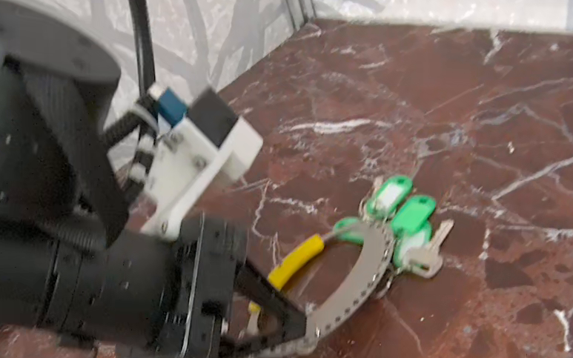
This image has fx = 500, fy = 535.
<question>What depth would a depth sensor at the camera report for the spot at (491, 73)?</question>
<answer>51.9 cm</answer>
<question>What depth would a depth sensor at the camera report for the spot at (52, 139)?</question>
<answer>17.2 cm</answer>
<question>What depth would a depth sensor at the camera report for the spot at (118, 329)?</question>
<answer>22.2 cm</answer>
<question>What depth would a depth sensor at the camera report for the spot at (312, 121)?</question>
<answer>56.0 cm</answer>
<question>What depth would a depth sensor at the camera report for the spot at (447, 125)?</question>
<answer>47.6 cm</answer>
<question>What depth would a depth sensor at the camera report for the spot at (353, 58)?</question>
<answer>63.9 cm</answer>
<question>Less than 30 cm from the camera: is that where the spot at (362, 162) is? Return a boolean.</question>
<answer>false</answer>
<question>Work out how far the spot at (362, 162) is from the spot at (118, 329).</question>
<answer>30.2 cm</answer>
